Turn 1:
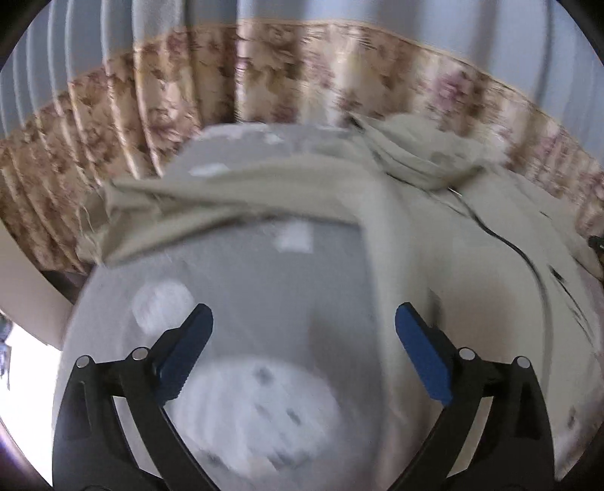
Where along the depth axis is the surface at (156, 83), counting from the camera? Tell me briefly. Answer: Roughly 35.2 centimetres.
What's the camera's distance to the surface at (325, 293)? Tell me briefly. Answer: 20.3 centimetres.
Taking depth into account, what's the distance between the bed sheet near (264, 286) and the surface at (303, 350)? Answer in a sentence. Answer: I'd say 6.8 centimetres.
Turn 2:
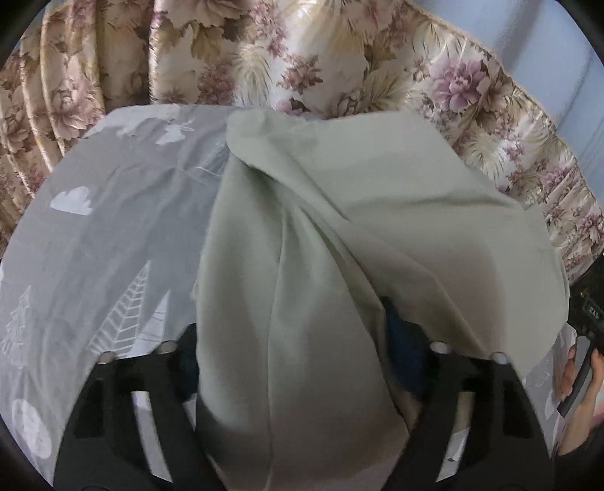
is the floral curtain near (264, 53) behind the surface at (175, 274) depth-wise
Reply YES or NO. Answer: YES
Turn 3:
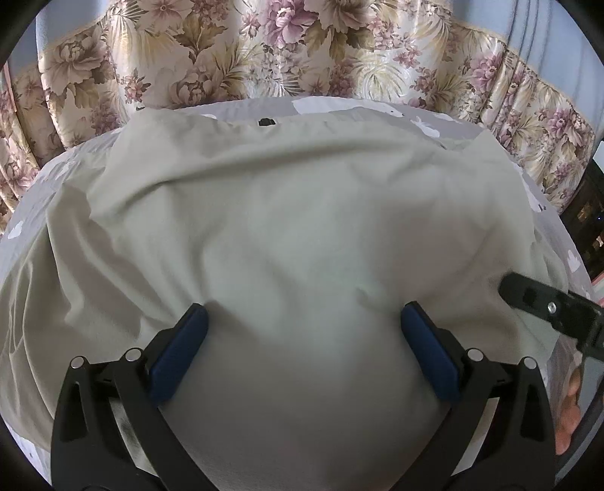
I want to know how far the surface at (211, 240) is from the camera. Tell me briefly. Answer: Roughly 11.5 centimetres from the viewpoint.
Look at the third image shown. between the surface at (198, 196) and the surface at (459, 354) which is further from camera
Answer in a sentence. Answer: The surface at (198, 196) is the more distant one.
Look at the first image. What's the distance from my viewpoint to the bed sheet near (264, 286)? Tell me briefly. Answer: Roughly 20.6 centimetres from the viewpoint.
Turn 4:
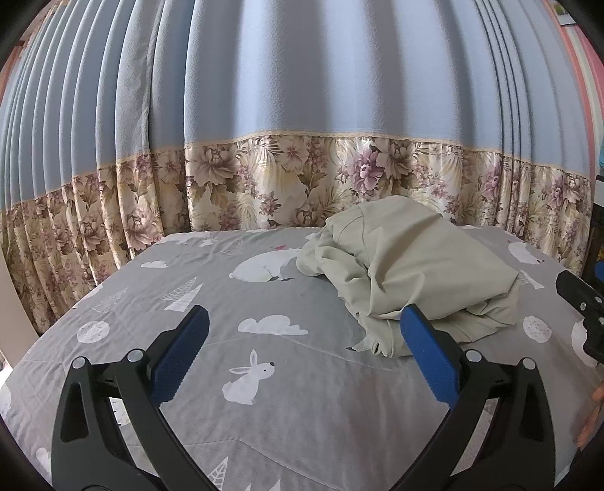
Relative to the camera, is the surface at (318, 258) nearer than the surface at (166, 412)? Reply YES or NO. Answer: NO
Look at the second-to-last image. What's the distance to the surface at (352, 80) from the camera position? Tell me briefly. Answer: Estimated at 40.9 centimetres.
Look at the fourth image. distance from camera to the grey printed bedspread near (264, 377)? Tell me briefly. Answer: Estimated at 18.6 centimetres.
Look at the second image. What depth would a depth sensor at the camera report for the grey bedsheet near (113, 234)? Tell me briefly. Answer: Roughly 14.3 centimetres.
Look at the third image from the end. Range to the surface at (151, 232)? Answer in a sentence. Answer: It's about 15.4 centimetres away.
